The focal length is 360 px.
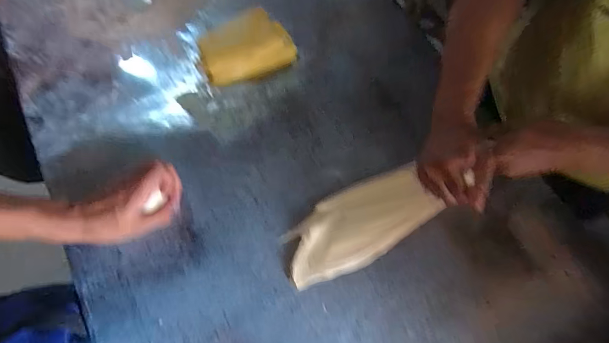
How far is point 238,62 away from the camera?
57.2 centimetres

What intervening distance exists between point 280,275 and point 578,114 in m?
0.46

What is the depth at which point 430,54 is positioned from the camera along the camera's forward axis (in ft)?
1.83

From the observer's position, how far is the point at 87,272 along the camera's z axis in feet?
1.43

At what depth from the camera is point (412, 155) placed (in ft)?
1.69

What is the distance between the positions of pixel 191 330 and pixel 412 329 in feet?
0.86

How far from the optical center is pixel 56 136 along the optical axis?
0.51m

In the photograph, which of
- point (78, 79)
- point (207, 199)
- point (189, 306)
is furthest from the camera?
point (78, 79)

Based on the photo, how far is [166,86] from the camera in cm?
56.4

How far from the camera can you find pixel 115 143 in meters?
0.52

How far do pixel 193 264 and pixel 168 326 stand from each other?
7.4cm

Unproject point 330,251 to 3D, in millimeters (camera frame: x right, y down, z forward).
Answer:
(33, 103, 461)

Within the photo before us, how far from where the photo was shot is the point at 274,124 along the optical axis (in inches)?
21.24

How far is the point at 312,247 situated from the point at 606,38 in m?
0.46

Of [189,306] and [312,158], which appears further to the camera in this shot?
[312,158]

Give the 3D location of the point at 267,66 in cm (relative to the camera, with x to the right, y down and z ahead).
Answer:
(-6.1, -17.0, 58.4)

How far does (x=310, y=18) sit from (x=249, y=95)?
22.3 cm

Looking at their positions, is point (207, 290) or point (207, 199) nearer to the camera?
point (207, 290)

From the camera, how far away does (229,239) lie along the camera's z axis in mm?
467

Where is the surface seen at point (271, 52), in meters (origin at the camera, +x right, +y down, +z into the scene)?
(-0.052, -0.189, 0.570)

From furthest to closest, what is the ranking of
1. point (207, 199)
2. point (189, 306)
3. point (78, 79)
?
point (78, 79) > point (207, 199) > point (189, 306)

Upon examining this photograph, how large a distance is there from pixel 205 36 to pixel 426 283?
49.9 cm

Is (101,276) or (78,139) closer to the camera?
(101,276)
